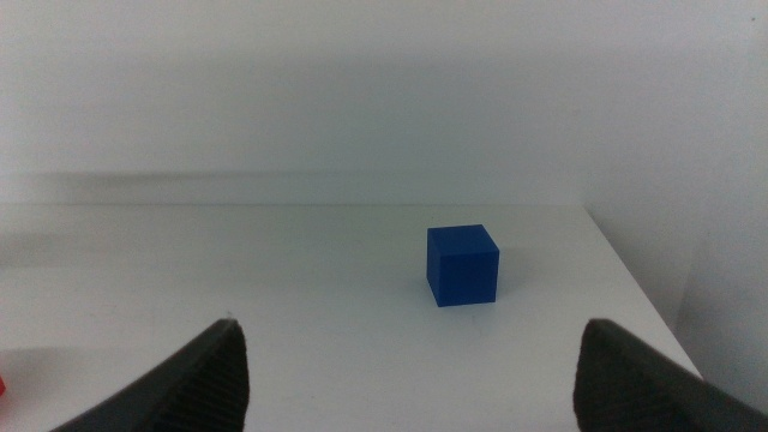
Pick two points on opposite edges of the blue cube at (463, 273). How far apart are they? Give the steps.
Real size ≈ 6.7 cm
Edges: (460, 226), (466, 303)
Apparent size = √((466 - 460)² + (303 - 226)²) = 77 px
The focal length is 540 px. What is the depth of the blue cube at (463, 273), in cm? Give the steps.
Distance from the camera = focal length · real size / apparent size = 540 · 6.7 / 77 = 47.0 cm
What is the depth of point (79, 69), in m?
0.593
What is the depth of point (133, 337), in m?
0.427
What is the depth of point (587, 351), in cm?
11.3
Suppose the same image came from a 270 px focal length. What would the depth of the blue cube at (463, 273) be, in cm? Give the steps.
Distance from the camera = focal length · real size / apparent size = 270 · 6.7 / 77 = 23.5 cm
